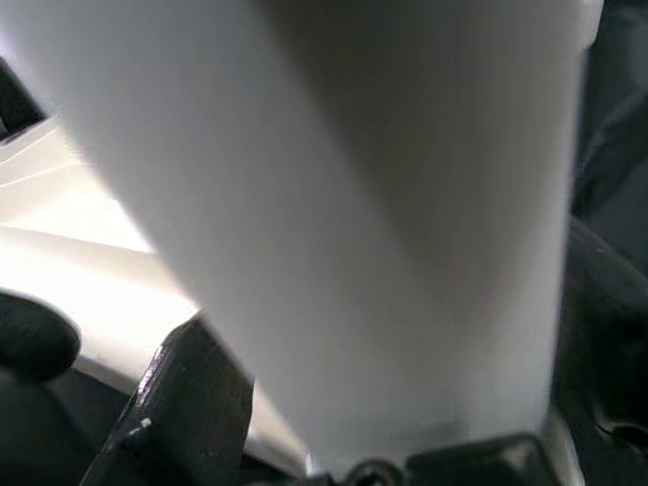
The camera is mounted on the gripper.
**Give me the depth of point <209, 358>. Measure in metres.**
0.070

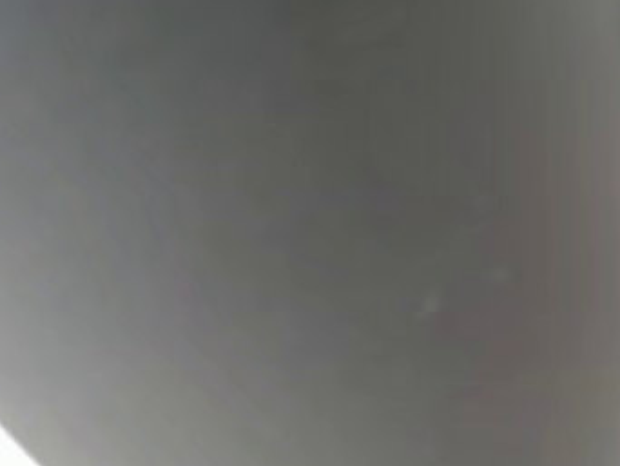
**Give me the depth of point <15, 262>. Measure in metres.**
0.051

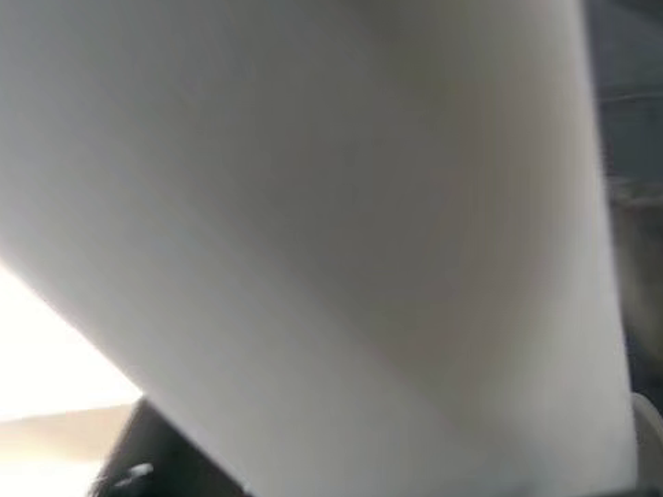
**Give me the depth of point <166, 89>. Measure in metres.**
0.047

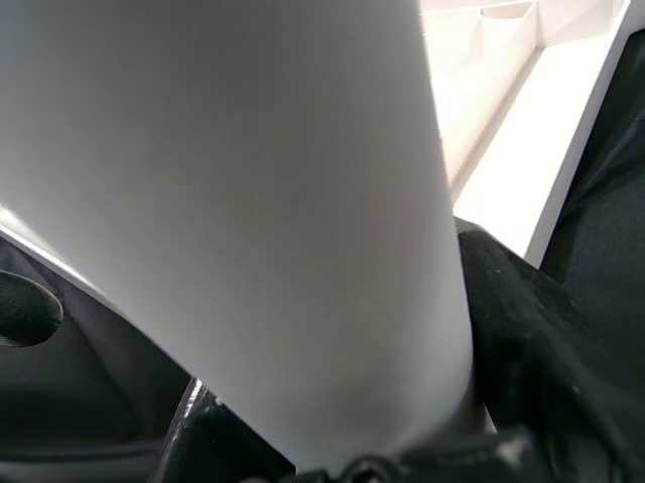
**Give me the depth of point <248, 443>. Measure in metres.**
0.062

